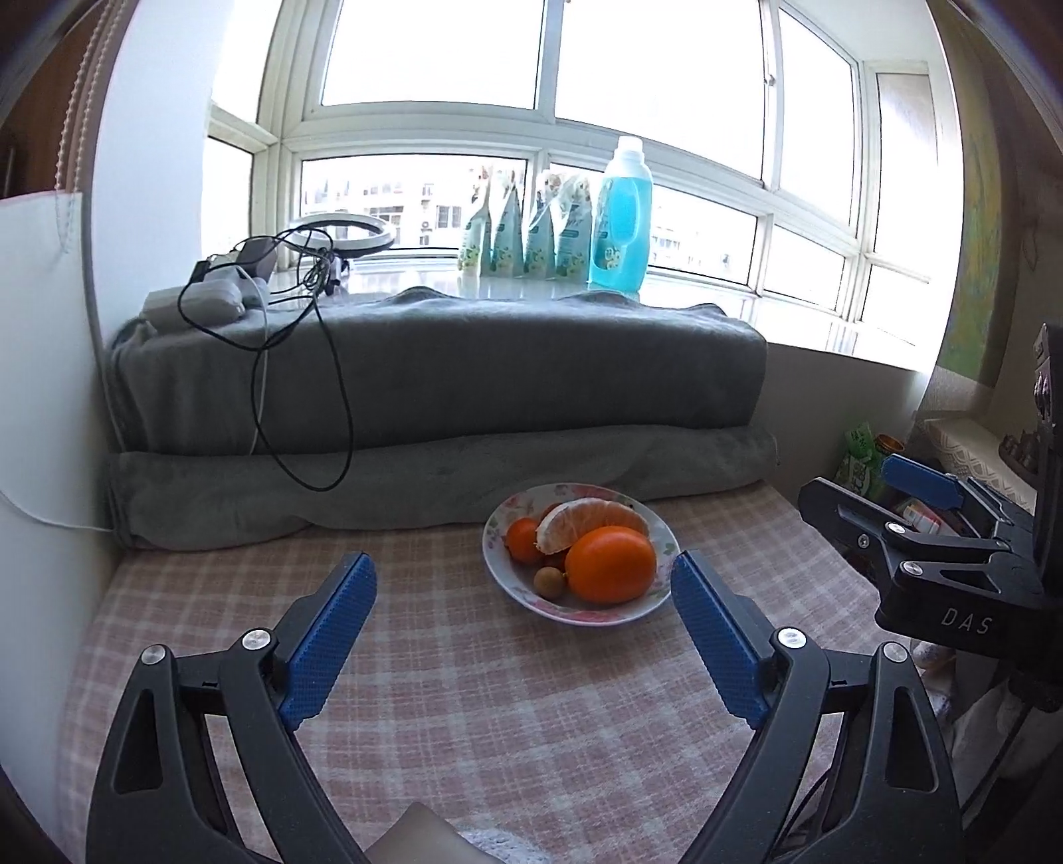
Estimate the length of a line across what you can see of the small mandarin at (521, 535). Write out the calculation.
True size ~ 4.2 cm
Edge pixels: (519, 518), (526, 566)
Size in the image = sqrt((526 - 519)**2 + (566 - 518)**2) = 49 px
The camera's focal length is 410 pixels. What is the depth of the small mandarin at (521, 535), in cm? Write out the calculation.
Depth = focal length * true size / size in the image = 410 * 4.2 / 49 = 35.1 cm
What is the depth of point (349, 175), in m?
0.868
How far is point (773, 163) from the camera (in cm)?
104.7
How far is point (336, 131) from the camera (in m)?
0.742
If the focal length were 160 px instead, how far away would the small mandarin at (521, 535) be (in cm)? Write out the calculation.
Depth = focal length * true size / size in the image = 160 * 4.2 / 49 = 13.7 cm
